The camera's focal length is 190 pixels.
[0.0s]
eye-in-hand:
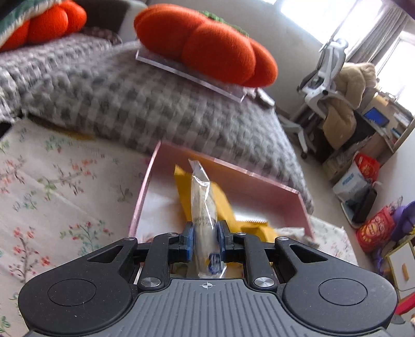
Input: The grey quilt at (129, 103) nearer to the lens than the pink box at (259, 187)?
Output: Yes.
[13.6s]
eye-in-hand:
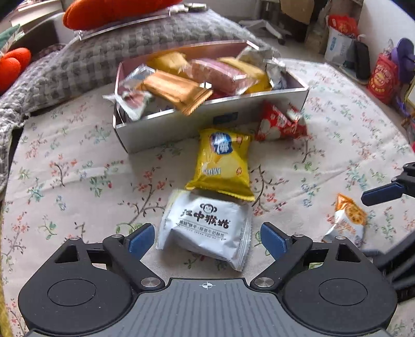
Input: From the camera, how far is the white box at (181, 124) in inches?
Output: 8.2 in.
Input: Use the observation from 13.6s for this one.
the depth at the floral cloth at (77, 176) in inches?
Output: 7.9 in.
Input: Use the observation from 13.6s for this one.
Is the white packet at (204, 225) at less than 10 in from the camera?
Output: Yes.
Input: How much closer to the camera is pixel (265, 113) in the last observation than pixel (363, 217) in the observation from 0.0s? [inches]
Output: 39.2 in.
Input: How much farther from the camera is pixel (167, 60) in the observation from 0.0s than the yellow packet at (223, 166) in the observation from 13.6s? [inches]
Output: 5.5 in.
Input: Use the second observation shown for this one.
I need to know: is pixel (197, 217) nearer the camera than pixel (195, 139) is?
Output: Yes.
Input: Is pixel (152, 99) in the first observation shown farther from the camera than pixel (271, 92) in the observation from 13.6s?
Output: Yes.
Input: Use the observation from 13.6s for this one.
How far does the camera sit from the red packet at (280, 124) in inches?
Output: 8.1 in.
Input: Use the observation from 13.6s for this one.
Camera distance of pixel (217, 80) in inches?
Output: 8.3 in.
